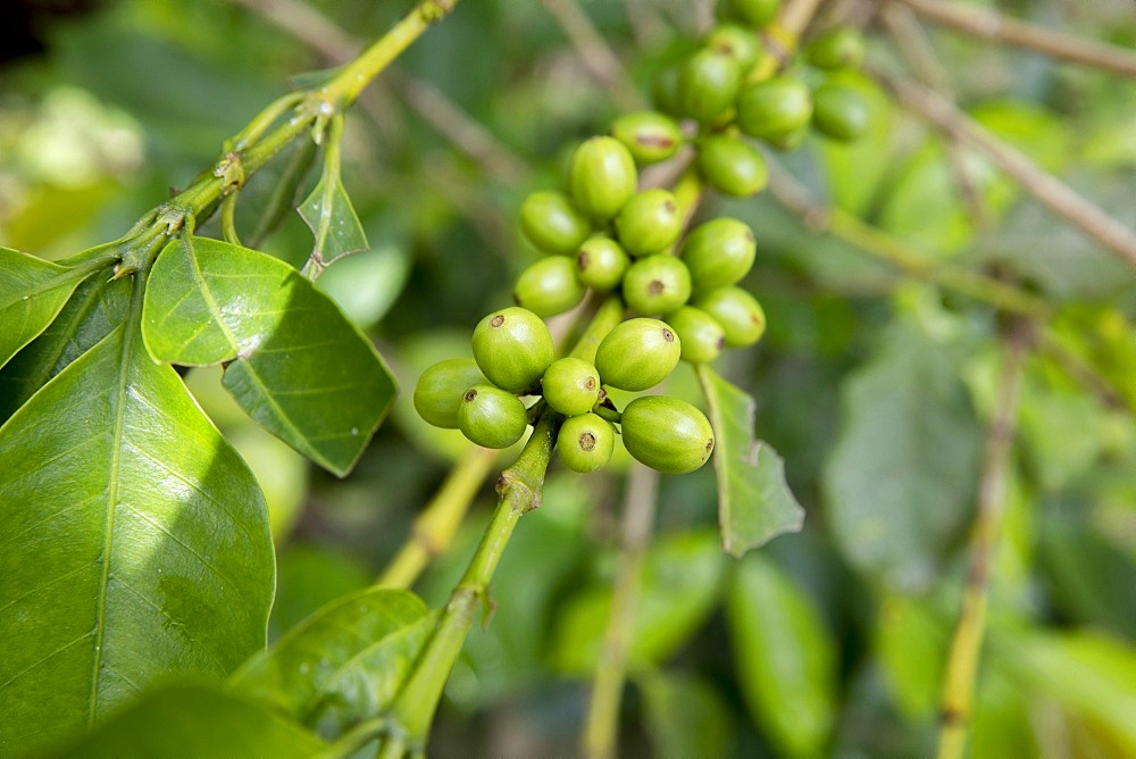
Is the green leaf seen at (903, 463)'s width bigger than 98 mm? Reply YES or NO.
NO.

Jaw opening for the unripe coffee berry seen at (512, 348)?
12 mm.

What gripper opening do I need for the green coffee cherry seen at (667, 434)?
11 mm.

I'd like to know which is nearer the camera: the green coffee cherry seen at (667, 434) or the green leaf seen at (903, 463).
The green coffee cherry.

